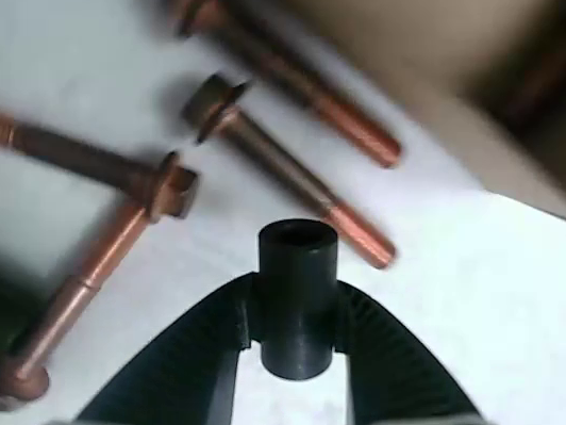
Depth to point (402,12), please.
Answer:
13 cm from the camera.
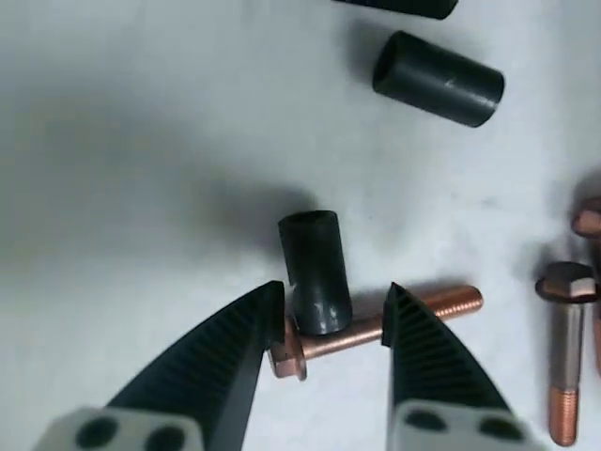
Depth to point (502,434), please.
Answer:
7 cm from the camera.
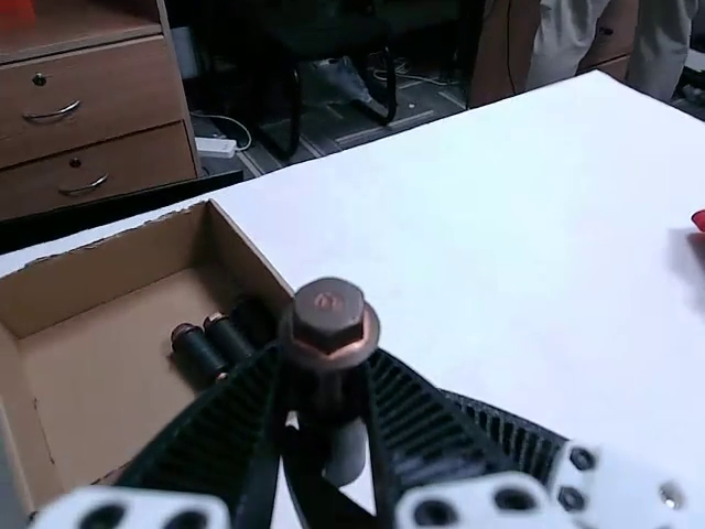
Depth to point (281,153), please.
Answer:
132 cm from the camera.
